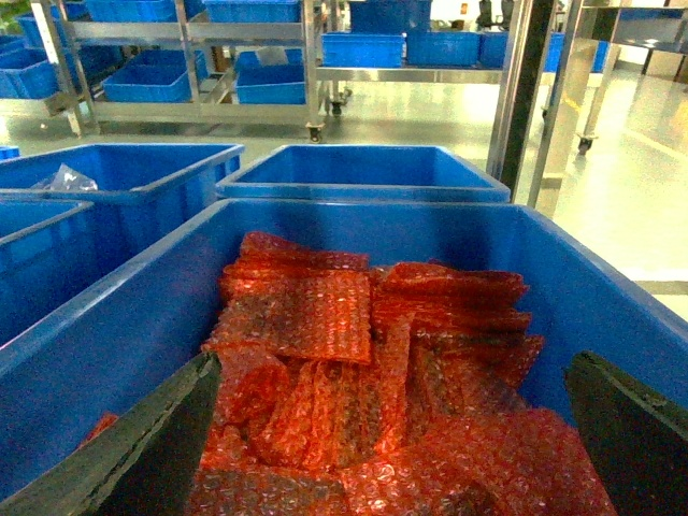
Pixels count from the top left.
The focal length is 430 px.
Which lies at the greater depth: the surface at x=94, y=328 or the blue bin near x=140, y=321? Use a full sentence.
Comparing the blue bin near x=140, y=321 and the surface at x=94, y=328, the more distant object is the blue bin near x=140, y=321.
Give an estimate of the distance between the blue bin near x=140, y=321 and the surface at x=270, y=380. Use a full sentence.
The real-world distance between the blue bin near x=140, y=321 and the surface at x=270, y=380 is approximately 3.9 inches.
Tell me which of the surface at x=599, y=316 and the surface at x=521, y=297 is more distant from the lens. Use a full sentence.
Of the two, the surface at x=599, y=316 and the surface at x=521, y=297, the farther is the surface at x=521, y=297.
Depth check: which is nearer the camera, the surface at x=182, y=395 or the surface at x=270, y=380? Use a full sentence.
Comparing the surface at x=182, y=395 with the surface at x=270, y=380, the nearer to the camera is the surface at x=182, y=395.
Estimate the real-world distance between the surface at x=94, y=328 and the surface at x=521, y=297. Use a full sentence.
Between the surface at x=94, y=328 and the surface at x=521, y=297, the distance is 14.1 inches.
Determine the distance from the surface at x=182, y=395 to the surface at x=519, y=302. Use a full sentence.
distance from the surface at x=182, y=395 to the surface at x=519, y=302 is roughly 15.4 inches
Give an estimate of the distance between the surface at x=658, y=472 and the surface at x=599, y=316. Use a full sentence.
The real-world distance between the surface at x=658, y=472 and the surface at x=599, y=316 is approximately 10.0 inches.
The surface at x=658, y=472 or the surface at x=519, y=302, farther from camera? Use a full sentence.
Comparing how far the surface at x=658, y=472 and the surface at x=519, y=302 are from the camera, the farther is the surface at x=519, y=302.
